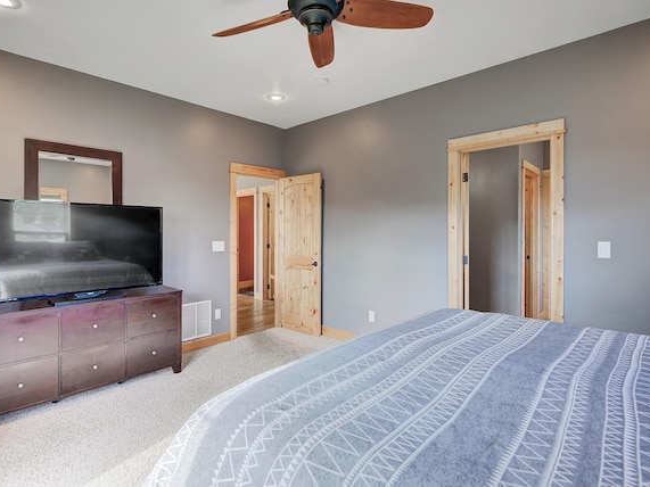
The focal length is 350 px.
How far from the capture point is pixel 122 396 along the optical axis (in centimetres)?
271

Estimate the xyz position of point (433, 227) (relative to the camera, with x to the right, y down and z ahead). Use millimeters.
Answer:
(1048, -160, 3420)

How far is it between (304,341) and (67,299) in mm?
2398

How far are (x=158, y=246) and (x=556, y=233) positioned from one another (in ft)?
11.0

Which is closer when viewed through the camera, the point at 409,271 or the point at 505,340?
the point at 505,340

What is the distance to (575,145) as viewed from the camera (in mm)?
2663

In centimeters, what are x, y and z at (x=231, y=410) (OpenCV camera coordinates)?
(-26, 46, 95)

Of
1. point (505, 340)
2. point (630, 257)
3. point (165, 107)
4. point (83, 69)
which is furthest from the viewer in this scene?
point (165, 107)

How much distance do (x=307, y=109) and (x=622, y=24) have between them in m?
2.77

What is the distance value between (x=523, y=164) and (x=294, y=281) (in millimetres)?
3176

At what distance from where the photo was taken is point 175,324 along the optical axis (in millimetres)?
3164

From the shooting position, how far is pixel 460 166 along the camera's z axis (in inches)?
130

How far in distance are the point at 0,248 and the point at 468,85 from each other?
156 inches

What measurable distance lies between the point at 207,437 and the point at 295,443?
0.26m

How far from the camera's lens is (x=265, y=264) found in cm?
682

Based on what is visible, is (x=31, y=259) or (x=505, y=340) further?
(x=31, y=259)

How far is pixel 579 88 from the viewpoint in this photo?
8.67ft

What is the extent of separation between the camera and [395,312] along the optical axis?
3.72 m

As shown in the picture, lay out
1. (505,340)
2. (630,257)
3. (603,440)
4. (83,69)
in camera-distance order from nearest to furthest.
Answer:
(603,440), (505,340), (630,257), (83,69)

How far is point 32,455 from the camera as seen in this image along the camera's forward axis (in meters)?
1.99

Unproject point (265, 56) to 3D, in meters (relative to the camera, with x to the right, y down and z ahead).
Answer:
(-0.48, -1.51, 2.81)

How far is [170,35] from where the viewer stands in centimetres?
251
